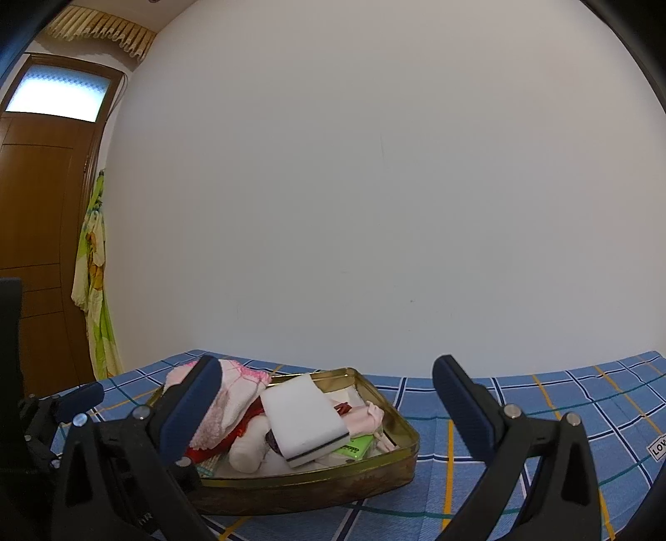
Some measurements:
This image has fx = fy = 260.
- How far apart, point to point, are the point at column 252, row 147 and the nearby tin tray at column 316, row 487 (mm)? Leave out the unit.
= 612
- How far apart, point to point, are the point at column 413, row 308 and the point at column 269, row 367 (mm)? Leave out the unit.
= 307
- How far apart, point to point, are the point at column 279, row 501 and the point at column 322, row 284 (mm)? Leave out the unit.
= 367
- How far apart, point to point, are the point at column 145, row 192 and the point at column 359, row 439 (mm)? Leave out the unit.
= 943
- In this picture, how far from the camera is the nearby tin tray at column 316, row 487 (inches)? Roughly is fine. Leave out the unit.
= 6
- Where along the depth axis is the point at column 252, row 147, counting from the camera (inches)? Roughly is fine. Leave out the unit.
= 20
